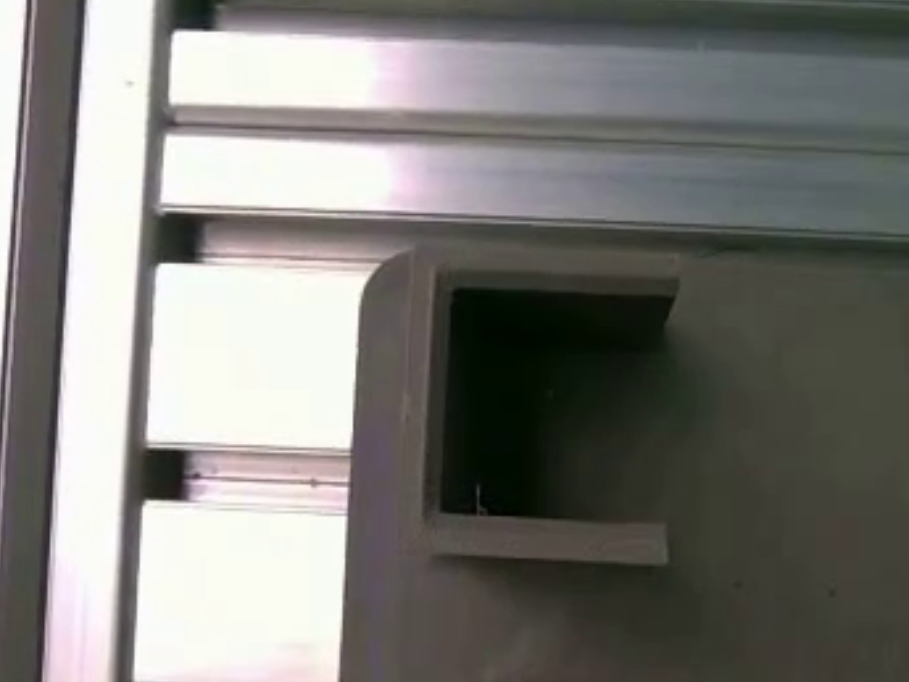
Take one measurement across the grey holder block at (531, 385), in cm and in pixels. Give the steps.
Real span ≈ 3.8 cm
Edge pixels: (526, 559), (535, 251)
Apparent span = sqrt((535 - 526)^2 + (559 - 251)^2) = 308 px
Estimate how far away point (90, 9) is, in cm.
17.7
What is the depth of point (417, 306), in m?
0.129
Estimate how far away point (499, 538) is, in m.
0.126
